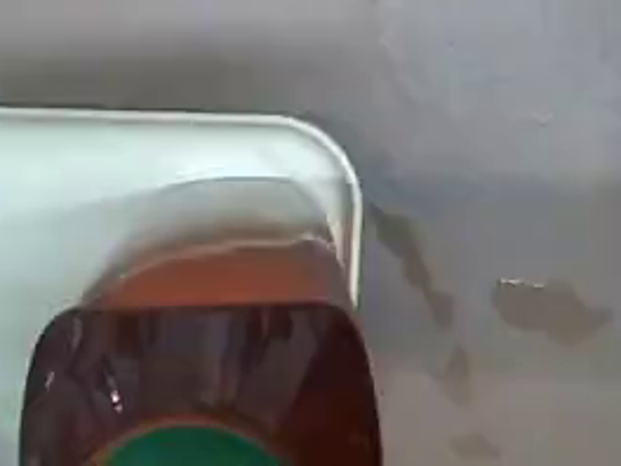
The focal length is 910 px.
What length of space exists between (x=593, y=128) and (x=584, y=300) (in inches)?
2.65

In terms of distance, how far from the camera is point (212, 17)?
13.20 inches

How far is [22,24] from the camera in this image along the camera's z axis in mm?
332

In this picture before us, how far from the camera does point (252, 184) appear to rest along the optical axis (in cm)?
34.6

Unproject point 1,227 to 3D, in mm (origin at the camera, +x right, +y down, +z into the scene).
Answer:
(-119, -2, 344)

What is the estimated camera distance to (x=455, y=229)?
0.355 meters

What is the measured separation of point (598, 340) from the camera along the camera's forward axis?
14.45 inches

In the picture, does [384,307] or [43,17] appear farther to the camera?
[384,307]

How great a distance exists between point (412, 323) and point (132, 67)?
0.147m

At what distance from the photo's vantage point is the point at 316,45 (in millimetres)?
339

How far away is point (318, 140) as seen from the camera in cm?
34.0

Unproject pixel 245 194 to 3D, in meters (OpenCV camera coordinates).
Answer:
(-0.025, -0.015, 0.346)

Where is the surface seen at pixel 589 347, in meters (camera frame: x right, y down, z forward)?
(0.110, 0.045, 0.367)

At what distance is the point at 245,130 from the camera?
0.342 metres

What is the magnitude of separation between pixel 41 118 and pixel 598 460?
259 mm

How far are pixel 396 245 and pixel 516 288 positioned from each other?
5.0cm

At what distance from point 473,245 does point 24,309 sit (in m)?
0.177

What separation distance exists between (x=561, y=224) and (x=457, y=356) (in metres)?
0.065

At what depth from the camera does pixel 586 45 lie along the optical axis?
1.131 feet
